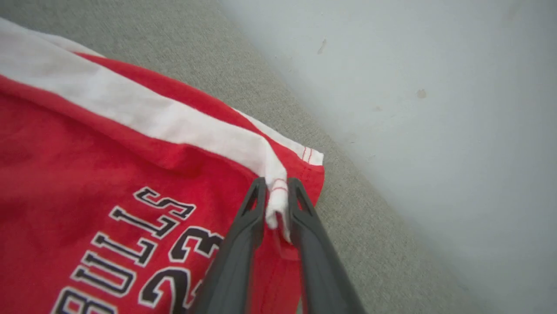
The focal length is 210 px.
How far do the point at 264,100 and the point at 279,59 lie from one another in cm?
14.6

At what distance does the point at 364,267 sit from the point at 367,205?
5.9 centimetres

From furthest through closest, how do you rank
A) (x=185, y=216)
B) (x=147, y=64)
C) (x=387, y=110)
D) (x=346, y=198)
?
1. (x=387, y=110)
2. (x=346, y=198)
3. (x=147, y=64)
4. (x=185, y=216)

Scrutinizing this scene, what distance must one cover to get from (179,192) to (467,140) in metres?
0.277

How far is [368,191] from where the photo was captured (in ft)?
0.732

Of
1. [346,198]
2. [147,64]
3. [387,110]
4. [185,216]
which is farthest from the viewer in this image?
[387,110]

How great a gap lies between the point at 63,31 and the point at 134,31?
0.160 feet

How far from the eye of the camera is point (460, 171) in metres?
0.239

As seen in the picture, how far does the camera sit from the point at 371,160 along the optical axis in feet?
1.020

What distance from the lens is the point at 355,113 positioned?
0.950 feet

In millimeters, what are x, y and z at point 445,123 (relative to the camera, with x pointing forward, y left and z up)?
(225, -181, 36)

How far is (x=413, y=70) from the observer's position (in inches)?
8.65

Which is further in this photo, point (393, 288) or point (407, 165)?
point (407, 165)

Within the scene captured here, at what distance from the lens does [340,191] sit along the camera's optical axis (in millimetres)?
202

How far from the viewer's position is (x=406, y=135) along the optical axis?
260 millimetres

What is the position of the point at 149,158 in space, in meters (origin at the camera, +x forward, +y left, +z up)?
(0.130, 0.078, -0.001)

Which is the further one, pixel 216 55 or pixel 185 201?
pixel 216 55

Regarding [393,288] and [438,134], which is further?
[438,134]

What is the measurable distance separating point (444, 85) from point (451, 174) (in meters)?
0.107

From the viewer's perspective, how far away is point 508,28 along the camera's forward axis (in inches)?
6.07

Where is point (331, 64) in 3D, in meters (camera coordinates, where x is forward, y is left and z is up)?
(0.276, -0.071, 0.119)

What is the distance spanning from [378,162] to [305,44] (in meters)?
0.191

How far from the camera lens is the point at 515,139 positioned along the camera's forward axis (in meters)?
0.189
